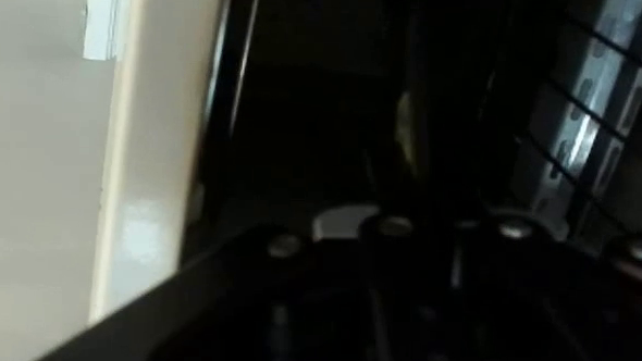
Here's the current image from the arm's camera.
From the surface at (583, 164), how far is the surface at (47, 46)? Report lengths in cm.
188 centimeters.
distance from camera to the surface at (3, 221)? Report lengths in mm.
1640 millimeters.
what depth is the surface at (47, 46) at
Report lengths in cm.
196 centimeters.
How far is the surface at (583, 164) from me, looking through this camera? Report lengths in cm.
29 centimeters.
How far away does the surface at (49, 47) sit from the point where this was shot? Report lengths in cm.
196 centimeters.
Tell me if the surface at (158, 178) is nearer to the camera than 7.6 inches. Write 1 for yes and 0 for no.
1
